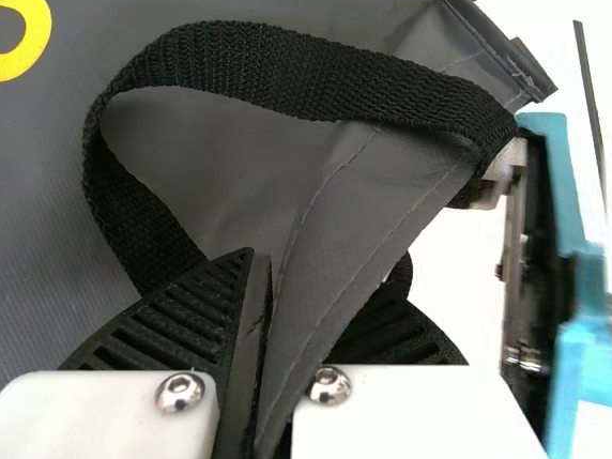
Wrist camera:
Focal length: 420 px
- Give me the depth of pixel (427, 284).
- 382 mm
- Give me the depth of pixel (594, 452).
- 444 mm
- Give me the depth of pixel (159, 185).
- 195 mm
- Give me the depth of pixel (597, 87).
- 508 mm
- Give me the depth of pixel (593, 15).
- 520 mm
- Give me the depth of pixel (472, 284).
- 402 mm
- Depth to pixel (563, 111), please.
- 479 mm
